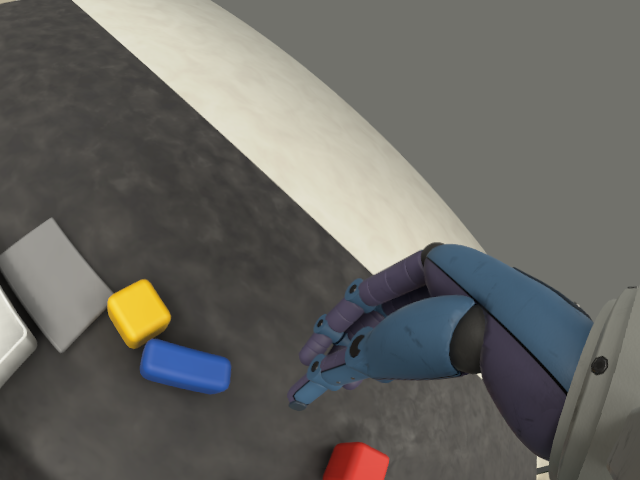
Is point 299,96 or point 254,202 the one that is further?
point 299,96

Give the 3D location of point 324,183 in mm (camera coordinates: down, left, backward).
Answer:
(-436, -35, -2206)

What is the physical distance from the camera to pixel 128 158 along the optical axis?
1.138 ft

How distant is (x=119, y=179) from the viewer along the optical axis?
322 millimetres

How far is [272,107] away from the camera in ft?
7.92

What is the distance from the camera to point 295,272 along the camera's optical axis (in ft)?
1.43

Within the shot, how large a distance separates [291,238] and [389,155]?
351.7cm

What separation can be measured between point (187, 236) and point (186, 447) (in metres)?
0.25

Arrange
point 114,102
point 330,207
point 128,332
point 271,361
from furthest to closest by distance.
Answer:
point 330,207
point 114,102
point 271,361
point 128,332

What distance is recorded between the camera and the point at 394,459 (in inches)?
13.35

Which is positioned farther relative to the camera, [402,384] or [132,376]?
[402,384]

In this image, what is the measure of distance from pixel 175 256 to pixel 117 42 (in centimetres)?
58.8

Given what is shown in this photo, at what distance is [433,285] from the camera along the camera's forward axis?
0.352 feet

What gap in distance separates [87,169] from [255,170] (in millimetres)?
293

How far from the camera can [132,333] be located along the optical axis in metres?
0.21

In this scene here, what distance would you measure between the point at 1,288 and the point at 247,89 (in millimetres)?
2630

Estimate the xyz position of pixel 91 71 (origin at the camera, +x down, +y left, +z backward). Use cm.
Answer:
(-32.5, 44.1, -36.8)

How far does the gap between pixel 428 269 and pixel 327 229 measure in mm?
1791

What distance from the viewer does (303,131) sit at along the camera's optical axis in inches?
98.44

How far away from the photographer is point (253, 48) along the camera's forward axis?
3088 mm

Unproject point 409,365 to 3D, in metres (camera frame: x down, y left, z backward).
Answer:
(0.042, -0.030, -0.089)

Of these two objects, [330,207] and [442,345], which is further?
[330,207]

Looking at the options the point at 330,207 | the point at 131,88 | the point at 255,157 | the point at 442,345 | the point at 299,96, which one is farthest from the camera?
the point at 299,96
